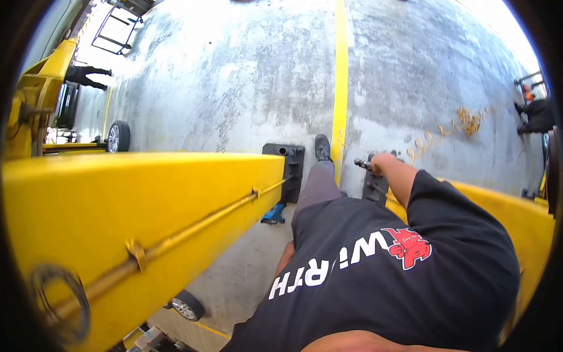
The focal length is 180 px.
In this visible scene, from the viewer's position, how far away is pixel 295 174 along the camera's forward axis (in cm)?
137.2

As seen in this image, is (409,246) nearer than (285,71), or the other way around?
(409,246)

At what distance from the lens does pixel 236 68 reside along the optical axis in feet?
4.583

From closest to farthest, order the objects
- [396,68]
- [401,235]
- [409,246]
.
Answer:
[409,246]
[401,235]
[396,68]

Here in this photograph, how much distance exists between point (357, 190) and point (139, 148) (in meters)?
2.459

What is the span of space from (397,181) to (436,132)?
1.283 meters

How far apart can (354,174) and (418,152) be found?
0.579m

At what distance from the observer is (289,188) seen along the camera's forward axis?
1.427 m

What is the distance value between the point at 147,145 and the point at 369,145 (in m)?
2.296

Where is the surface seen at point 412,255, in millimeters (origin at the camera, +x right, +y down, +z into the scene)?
(151, 92, 154)

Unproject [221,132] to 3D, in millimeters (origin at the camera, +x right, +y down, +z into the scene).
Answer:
(-515, -371, 1483)

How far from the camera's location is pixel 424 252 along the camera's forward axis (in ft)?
0.474

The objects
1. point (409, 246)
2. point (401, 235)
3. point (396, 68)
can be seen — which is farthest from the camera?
point (396, 68)

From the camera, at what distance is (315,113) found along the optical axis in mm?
1331

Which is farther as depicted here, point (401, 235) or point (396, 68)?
point (396, 68)

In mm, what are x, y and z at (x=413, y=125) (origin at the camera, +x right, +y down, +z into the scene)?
(1062, -402, 1139)

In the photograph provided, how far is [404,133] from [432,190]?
1231 mm

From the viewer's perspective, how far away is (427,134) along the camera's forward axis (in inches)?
41.79

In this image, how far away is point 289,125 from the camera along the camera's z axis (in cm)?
138.3

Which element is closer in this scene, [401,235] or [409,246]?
[409,246]

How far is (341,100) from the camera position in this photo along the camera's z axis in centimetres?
126.3

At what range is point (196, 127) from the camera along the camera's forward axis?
4.998ft

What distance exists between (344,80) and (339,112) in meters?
0.274
